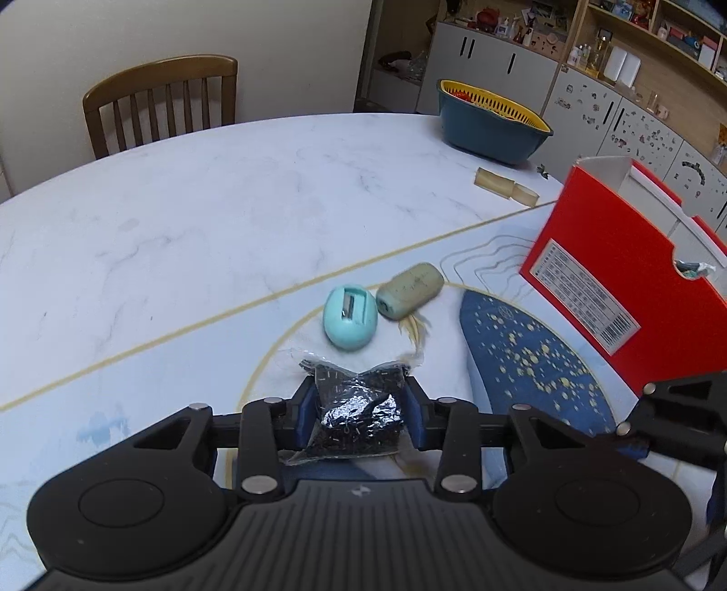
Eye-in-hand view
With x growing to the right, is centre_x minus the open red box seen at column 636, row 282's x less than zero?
yes
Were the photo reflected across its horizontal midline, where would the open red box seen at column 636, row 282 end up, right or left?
right
